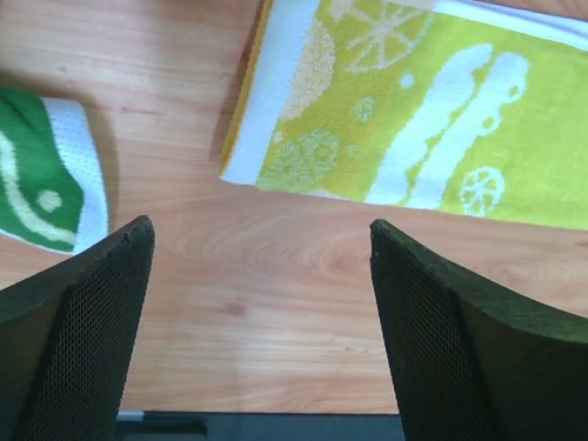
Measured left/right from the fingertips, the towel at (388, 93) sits 6.6 cm right.
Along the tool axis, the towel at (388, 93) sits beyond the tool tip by 10.5 cm.
